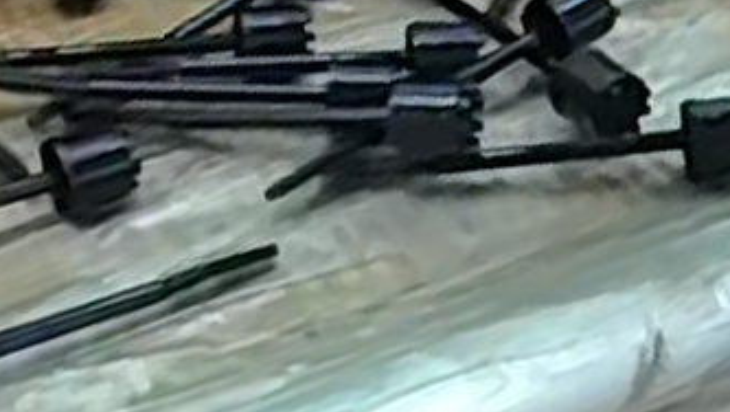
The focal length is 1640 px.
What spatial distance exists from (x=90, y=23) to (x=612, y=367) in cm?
16.5

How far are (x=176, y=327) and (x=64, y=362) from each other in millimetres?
21

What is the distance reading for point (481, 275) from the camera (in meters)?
0.300

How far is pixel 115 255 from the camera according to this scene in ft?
1.023

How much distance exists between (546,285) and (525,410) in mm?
33

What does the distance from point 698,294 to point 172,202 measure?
108 mm

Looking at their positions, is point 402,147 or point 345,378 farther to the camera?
point 402,147

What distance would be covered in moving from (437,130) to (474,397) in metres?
0.073

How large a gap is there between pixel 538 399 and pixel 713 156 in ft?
0.282

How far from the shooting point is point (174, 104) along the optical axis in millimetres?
337

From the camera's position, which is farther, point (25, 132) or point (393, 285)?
point (25, 132)

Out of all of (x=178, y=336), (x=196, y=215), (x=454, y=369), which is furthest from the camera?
(x=196, y=215)

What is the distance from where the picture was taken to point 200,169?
1.087ft

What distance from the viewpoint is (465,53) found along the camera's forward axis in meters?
0.341

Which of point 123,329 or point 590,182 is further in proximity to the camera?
point 590,182

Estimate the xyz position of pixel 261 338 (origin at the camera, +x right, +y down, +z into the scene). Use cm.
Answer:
(-1.8, 2.3, 28.9)

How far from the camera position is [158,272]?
30.6cm

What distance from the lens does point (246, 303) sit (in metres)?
0.298

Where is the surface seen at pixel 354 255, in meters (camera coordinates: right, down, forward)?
(-0.002, 0.009, 0.308)

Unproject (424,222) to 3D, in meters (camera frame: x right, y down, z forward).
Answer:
(0.011, 0.003, 0.316)

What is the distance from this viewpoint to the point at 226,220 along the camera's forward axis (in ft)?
1.044

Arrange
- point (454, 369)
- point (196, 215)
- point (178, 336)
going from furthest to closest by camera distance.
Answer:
point (196, 215) > point (178, 336) > point (454, 369)

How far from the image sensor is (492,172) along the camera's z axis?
1.078ft
